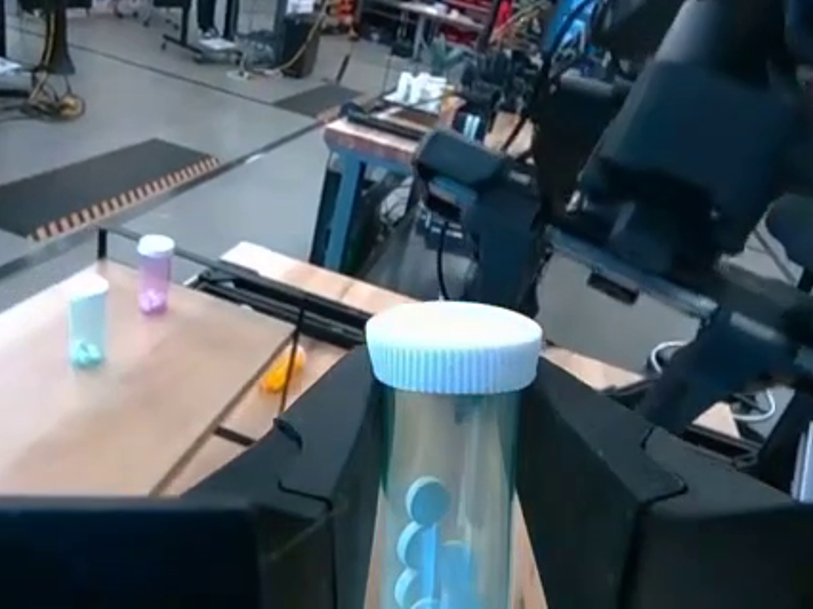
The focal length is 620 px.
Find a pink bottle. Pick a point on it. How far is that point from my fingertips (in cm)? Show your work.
Where the fingertips would meet: at (454, 378), depth ≈ 11.0 cm
Pink bottle: at (157, 245), depth ≈ 50.0 cm
Forward = object depth - fingertip depth = 50.0 - 11.0 = 39.0 cm
Right of the fingertips ≈ -20.4 cm
Down from the fingertips ≈ -3.9 cm
Straight-line distance = √(forward² + right² + down²) = √(39.0² + (-20.4)² + (-3.9)²) = 44.2 cm
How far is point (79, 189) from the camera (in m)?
2.954
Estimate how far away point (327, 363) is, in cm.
75.6
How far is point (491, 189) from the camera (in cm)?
25.0
